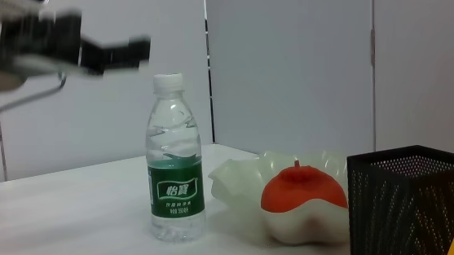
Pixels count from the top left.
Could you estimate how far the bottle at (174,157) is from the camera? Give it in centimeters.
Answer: 51.4 cm.
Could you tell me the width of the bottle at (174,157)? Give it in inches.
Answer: 2.3 in.
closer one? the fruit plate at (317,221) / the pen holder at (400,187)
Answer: The pen holder.
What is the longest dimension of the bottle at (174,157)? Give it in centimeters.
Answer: 17.7 cm.
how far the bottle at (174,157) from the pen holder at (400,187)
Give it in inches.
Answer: 9.3 in.
